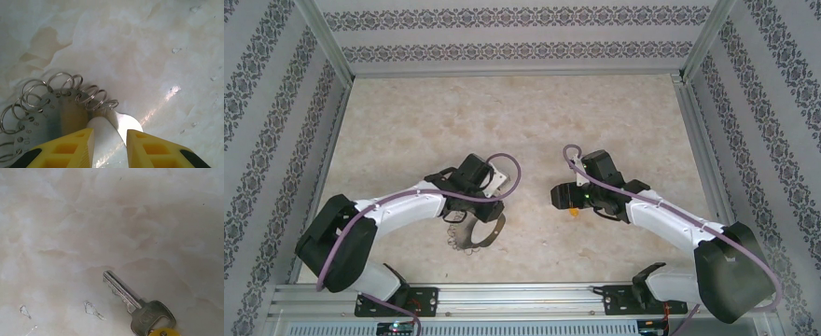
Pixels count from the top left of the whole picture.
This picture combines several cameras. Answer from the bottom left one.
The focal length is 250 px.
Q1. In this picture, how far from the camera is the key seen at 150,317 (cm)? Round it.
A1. 15

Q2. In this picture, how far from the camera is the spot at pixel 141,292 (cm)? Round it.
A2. 15

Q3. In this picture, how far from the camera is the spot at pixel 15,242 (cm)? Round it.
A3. 18

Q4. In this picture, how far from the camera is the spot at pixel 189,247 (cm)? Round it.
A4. 15

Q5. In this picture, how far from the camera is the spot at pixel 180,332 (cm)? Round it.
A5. 14

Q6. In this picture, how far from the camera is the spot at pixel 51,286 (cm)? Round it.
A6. 17

